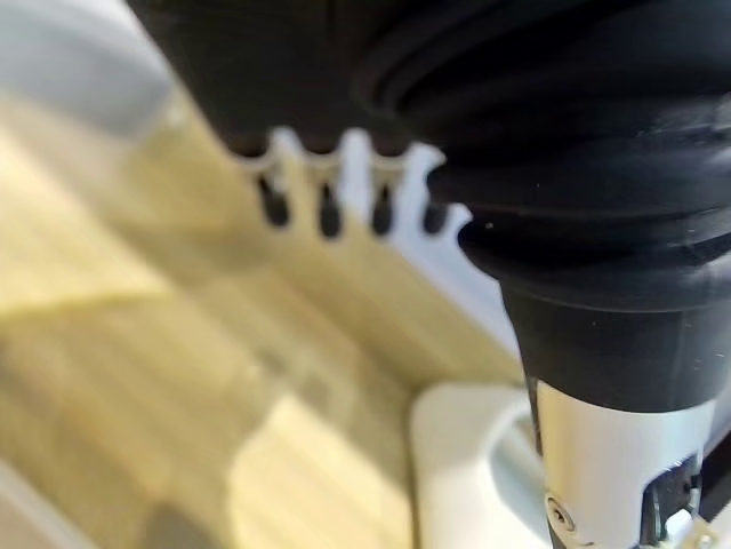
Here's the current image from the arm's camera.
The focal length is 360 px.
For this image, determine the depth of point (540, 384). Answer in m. 0.097 m.
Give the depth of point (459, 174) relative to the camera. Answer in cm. 7.0 cm.
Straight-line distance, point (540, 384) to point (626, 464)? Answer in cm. 2.9 cm.
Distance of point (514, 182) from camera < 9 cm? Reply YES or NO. YES.
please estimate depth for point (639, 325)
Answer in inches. 2.9 in.
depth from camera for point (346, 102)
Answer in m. 0.087 m.
